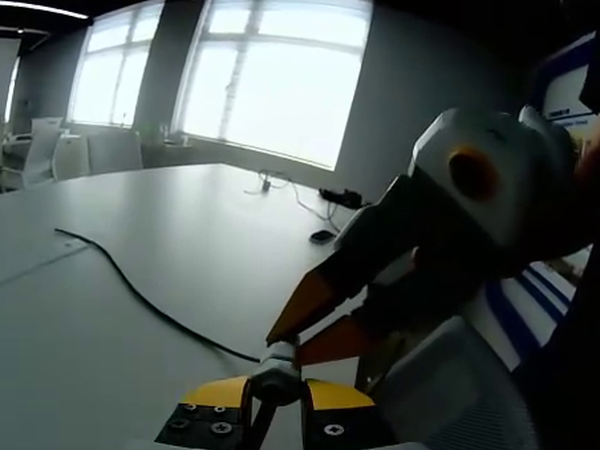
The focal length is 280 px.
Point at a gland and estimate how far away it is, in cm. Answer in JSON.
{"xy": [275, 372], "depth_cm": 10.8}
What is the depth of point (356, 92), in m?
1.984
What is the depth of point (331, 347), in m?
0.138
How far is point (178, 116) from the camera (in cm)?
277.1
